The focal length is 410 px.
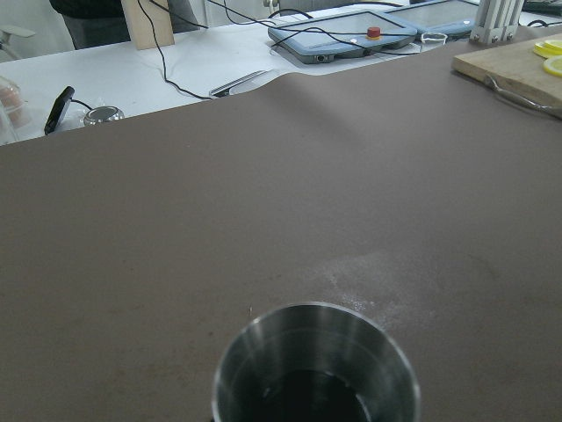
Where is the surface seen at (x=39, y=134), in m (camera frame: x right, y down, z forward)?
(-0.396, -0.129, 0.668)

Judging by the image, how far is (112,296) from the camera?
268mm

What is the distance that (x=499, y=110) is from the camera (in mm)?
458

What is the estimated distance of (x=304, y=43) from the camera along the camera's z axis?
895 mm

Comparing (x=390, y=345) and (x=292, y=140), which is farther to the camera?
(x=292, y=140)

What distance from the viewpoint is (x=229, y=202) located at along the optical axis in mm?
342

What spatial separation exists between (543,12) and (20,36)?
74.10 inches

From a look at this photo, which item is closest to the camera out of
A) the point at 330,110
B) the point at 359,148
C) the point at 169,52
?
the point at 359,148

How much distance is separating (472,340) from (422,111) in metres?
0.299

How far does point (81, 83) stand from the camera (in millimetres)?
838

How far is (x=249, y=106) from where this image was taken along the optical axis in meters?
0.484

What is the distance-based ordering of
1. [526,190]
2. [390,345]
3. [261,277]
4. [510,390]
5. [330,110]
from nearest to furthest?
[390,345], [510,390], [261,277], [526,190], [330,110]

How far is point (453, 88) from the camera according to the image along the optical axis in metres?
0.509

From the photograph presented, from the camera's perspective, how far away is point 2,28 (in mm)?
1686

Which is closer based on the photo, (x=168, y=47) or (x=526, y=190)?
(x=526, y=190)

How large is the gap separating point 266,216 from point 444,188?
0.507 ft

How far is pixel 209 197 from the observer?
0.348 meters

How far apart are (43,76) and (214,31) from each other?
441 millimetres

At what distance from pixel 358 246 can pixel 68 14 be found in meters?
1.252

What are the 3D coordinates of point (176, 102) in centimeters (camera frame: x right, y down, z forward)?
(-19.3, -20.5, 75.5)

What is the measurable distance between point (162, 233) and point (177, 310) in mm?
78

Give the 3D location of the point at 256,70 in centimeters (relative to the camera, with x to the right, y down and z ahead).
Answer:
(-5.2, -30.1, 86.2)

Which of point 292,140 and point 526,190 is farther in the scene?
point 292,140
